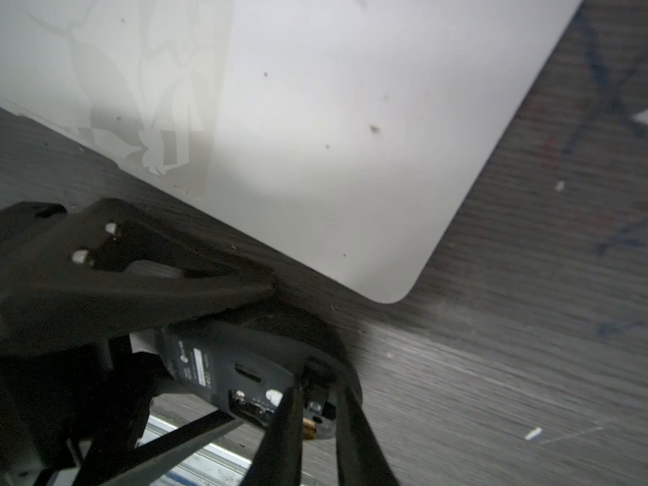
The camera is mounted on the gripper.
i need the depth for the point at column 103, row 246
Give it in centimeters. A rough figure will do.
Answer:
approximately 9 cm
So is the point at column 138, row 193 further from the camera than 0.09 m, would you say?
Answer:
yep
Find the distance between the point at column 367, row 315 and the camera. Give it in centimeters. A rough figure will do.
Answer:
approximately 12 cm
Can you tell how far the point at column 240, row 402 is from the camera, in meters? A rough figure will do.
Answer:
approximately 0.11 m
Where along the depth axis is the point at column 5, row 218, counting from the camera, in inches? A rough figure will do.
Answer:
approximately 4 in
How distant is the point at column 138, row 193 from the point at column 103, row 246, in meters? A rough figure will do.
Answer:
approximately 0.04 m
